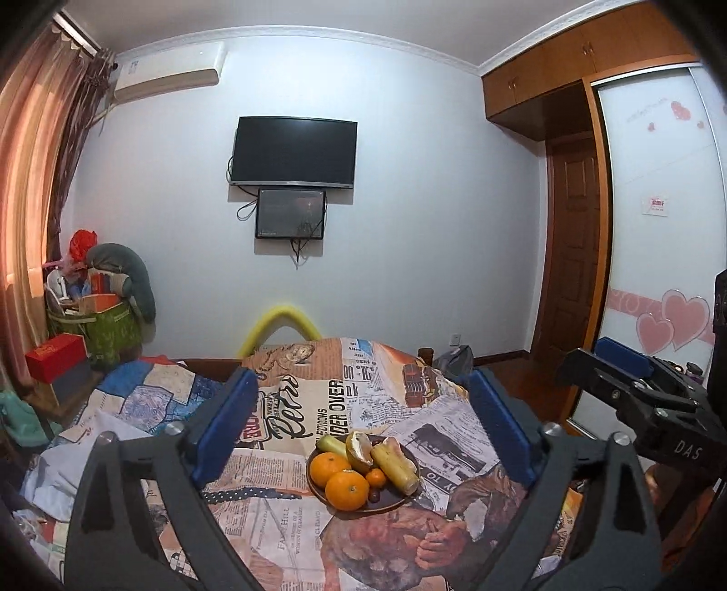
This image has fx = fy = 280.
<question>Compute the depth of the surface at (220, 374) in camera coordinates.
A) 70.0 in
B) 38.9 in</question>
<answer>B</answer>
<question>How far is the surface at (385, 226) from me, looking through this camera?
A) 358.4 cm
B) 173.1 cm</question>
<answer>B</answer>
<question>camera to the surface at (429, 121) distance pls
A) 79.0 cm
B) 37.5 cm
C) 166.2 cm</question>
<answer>C</answer>
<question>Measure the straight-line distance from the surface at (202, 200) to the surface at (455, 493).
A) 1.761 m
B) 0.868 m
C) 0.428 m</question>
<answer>A</answer>
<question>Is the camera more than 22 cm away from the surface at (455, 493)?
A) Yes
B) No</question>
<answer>A</answer>
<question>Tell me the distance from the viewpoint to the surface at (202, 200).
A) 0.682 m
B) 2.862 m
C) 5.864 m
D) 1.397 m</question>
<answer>D</answer>
